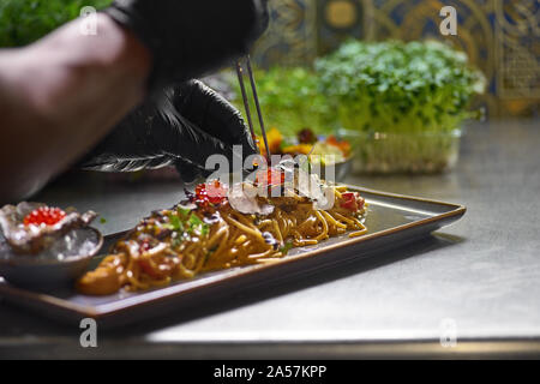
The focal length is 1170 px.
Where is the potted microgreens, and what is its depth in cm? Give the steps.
Position in the image: (401, 102)
Edges: (316, 70), (461, 125)
Size in pixels = √((461 - 316)² + (125 - 70)²) = 155 px
Actual size ≈ 17.7 cm
Depth = focal length × actual size / size in pixels = 1170 × 17.7 / 155 = 133.6 cm
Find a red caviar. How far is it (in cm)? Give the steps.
Position in the image: (45, 216)
Edges: (23, 221), (65, 213)
Size in pixels = √((65 - 23)² + (221 - 213)²) = 43 px
Actual size ≈ 3.0 cm
Depth = focal length × actual size / size in pixels = 1170 × 3.0 / 43 = 81.6 cm
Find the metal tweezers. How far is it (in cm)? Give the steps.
Position in the image: (255, 99)
Edges: (240, 59), (269, 160)
Size in pixels = √((269 - 240)² + (160 - 59)²) = 105 px
Actual size ≈ 7.9 cm
Depth = focal length × actual size / size in pixels = 1170 × 7.9 / 105 = 88.0 cm
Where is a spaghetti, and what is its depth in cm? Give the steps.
Position in the image: (219, 237)
Edges: (77, 282), (365, 205)
Size in pixels = √((365 - 77)² + (282 - 205)²) = 298 px
Actual size ≈ 22.0 cm
Depth = focal length × actual size / size in pixels = 1170 × 22.0 / 298 = 86.4 cm
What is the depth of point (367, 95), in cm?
131.7
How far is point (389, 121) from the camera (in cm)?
132.5
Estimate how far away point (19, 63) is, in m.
0.667
